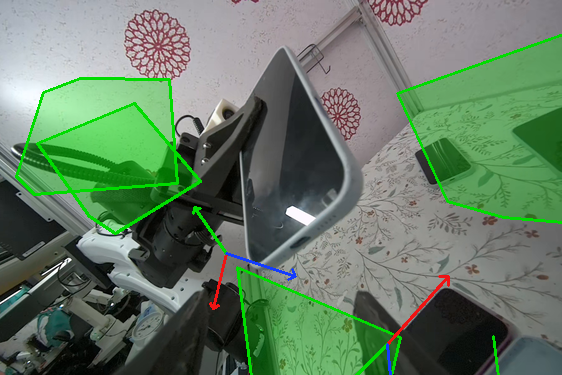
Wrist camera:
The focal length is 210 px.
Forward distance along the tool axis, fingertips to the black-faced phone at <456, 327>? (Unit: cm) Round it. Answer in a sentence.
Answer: Along the tool axis, the black-faced phone at <456, 327> sits beyond the tool tip by 8 centimetres.
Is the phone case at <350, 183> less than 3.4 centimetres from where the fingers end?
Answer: no
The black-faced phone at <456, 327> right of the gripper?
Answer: yes
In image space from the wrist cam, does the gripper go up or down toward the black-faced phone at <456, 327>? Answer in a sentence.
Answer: In the gripper's camera frame, the direction toward the black-faced phone at <456, 327> is down.
